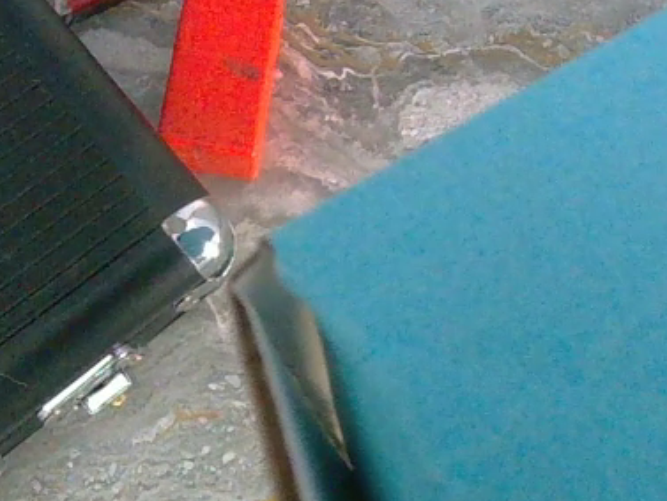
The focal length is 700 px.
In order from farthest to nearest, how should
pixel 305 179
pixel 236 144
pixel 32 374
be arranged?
pixel 305 179
pixel 236 144
pixel 32 374

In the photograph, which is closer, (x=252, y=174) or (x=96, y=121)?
(x=96, y=121)

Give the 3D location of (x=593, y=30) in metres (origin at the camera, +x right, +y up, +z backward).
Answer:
(0.103, 0.087, -0.264)

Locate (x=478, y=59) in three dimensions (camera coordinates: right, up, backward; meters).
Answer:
(0.055, 0.072, -0.257)

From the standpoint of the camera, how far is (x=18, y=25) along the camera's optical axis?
17.5cm

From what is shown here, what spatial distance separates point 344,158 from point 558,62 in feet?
0.306

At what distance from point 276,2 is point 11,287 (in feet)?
0.384

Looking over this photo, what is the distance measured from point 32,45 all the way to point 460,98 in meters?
0.145

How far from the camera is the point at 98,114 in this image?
0.174 m

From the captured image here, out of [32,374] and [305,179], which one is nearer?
[32,374]

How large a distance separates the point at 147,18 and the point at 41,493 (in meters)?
0.158

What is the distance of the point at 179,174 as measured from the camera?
175mm

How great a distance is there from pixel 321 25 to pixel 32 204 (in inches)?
5.06

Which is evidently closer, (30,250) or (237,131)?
(30,250)

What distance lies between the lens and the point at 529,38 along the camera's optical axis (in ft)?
0.857

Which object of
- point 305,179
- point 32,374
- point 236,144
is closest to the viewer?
point 32,374

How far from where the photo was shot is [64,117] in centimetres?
17.2

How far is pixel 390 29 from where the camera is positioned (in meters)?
0.255

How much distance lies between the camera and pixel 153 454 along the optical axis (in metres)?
0.224

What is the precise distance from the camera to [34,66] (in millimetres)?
173

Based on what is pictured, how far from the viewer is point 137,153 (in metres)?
0.173

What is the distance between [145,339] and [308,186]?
8.0 cm

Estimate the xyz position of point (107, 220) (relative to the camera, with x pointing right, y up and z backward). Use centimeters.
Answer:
(-5.3, 0.7, -16.9)
